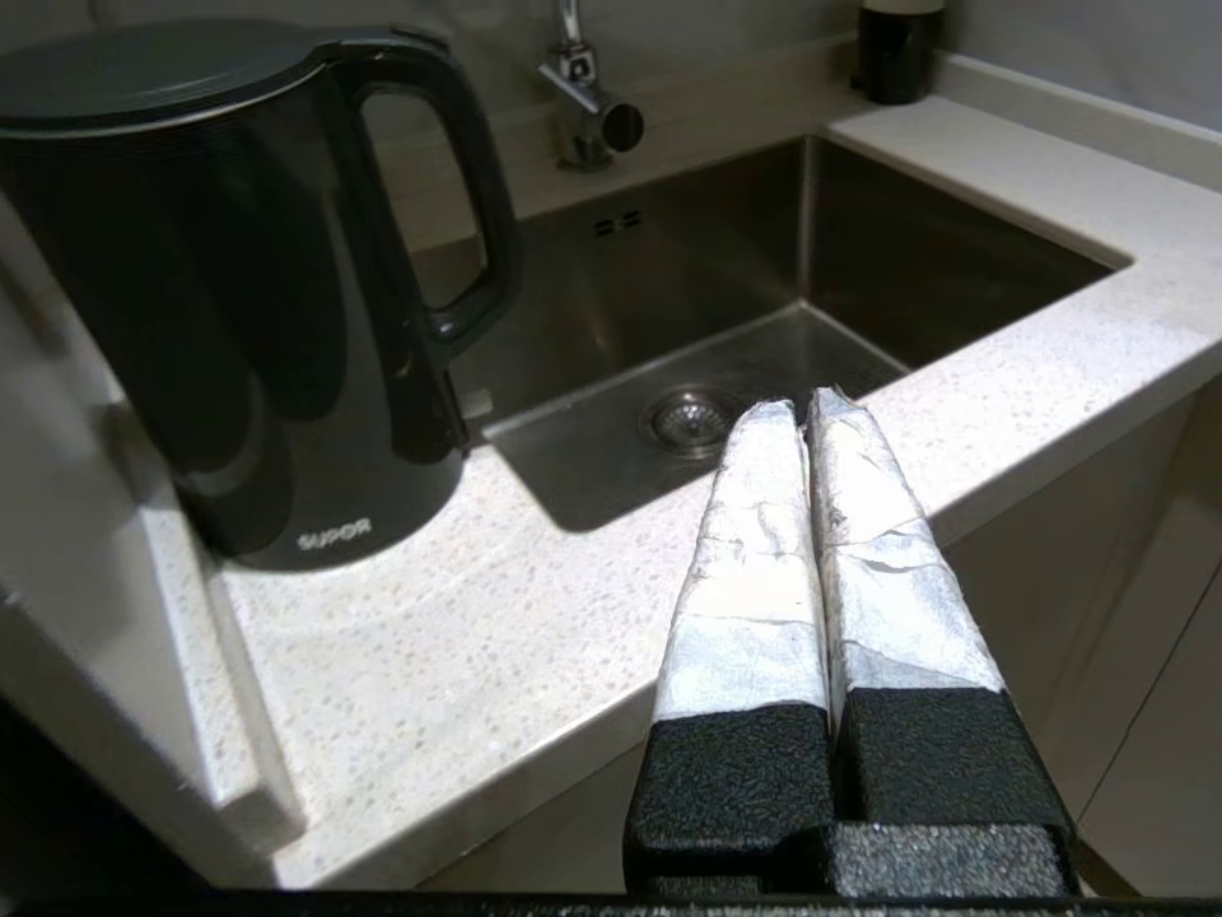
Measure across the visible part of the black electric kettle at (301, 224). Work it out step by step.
Physical span: about 19.2 cm
Edges: (107, 360), (476, 102)
Span in pixels = sqrt((476 - 107)^2 + (360 - 102)^2) = 450 px
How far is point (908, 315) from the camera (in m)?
0.894
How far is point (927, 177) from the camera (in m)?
0.806
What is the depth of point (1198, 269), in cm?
64.9
